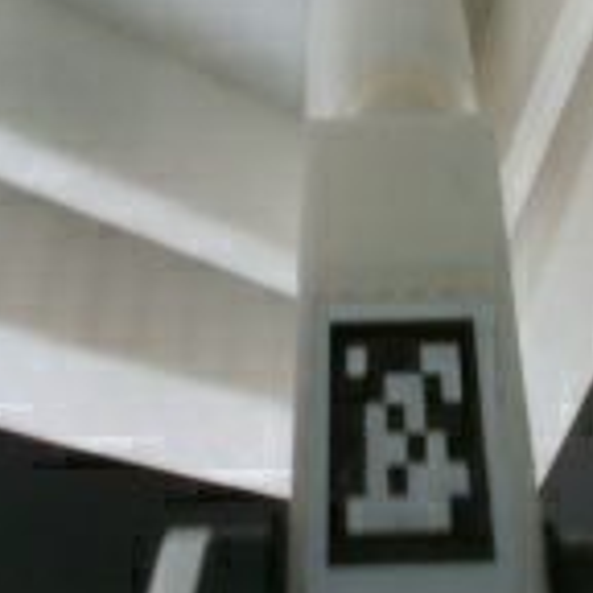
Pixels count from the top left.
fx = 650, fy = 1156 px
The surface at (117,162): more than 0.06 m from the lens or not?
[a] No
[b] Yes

b

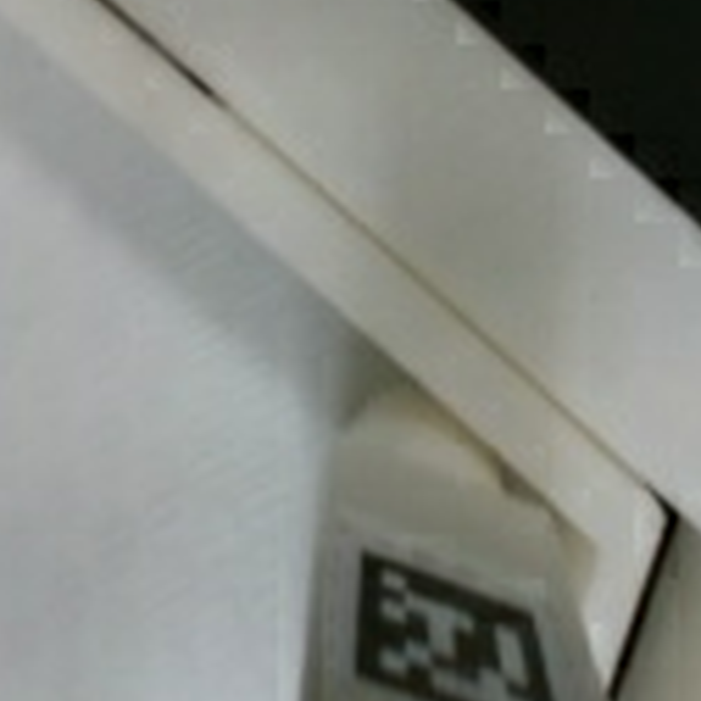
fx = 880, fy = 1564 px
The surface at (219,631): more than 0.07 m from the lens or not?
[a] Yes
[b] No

a

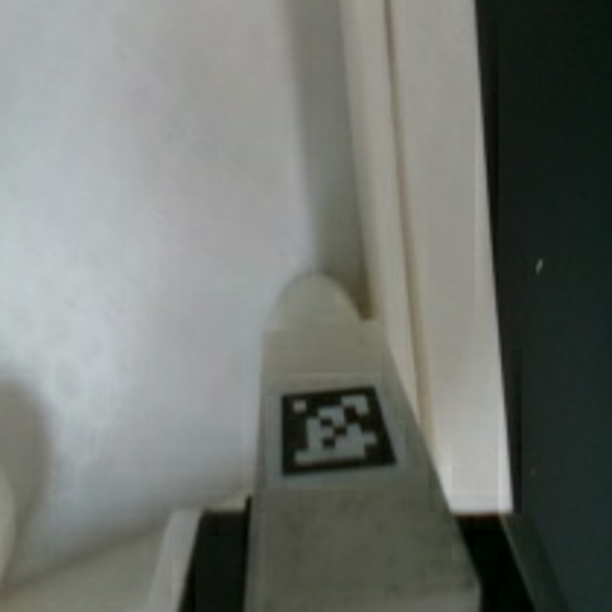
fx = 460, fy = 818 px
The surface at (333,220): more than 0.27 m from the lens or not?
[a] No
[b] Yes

a

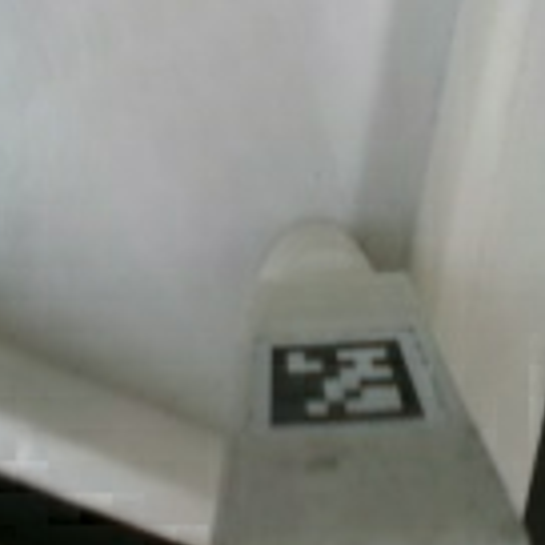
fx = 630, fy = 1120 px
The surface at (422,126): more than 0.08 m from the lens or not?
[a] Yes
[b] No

a

